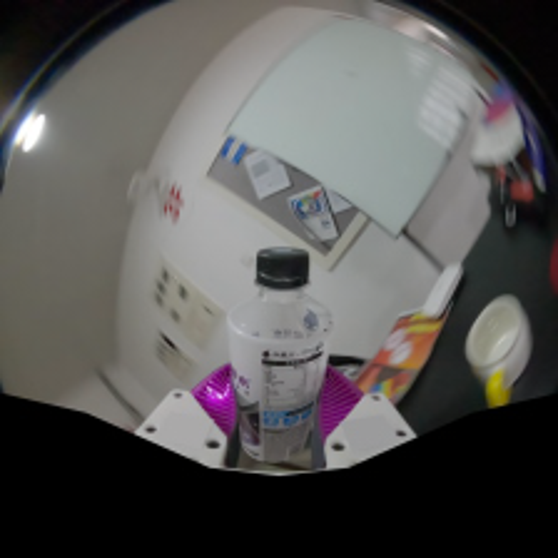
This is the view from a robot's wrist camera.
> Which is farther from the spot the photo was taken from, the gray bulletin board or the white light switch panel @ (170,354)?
white light switch panel
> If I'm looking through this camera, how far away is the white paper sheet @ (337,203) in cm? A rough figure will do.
109
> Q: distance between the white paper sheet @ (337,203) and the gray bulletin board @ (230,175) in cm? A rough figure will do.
67
